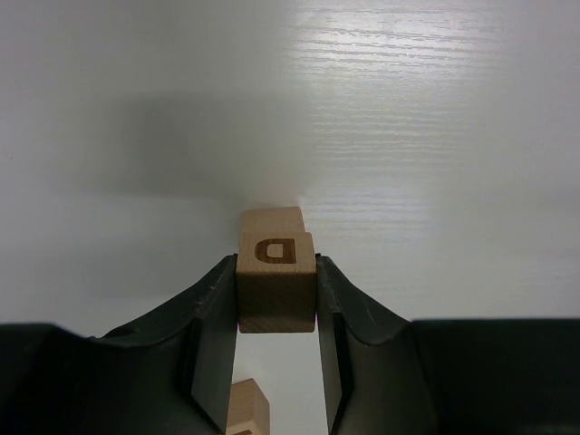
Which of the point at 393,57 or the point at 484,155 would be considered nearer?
the point at 393,57

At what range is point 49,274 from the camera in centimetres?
18.5

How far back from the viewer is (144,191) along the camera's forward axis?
6.65 inches

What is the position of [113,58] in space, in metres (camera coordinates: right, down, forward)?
(-0.072, -0.064, 0.142)

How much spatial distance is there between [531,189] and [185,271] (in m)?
0.190

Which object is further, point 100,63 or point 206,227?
point 206,227

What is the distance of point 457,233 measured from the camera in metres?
0.195

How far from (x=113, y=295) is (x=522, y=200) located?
0.750 ft

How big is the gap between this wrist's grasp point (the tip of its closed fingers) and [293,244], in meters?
0.012

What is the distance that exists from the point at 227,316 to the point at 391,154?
109mm

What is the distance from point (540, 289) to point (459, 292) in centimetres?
5.4

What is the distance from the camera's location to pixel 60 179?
0.163 meters

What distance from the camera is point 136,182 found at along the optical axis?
0.546 feet

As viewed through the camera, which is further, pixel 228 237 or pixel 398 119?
pixel 228 237

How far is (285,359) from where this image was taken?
229mm

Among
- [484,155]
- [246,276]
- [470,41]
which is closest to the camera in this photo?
[246,276]

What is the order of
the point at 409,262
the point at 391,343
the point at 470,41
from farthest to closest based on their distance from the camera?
the point at 409,262 → the point at 470,41 → the point at 391,343

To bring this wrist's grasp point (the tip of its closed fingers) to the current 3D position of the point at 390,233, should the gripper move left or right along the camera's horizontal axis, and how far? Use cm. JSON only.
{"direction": "right", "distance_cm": 5.9}

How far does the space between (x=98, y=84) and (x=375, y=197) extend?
0.135 m

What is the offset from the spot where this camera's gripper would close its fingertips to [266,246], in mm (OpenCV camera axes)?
(-4, -7, -7)

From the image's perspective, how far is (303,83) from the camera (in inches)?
6.00

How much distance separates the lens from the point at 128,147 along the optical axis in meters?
0.158

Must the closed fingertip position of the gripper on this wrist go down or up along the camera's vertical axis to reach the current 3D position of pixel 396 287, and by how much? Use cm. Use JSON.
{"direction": "down", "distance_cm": 2.3}

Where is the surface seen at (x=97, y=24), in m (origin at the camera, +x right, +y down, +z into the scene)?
(-0.076, -0.075, 0.136)

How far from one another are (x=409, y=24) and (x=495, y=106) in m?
0.057

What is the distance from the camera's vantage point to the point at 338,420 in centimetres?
8.4

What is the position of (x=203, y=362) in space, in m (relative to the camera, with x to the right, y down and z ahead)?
(-0.021, 0.034, 0.084)
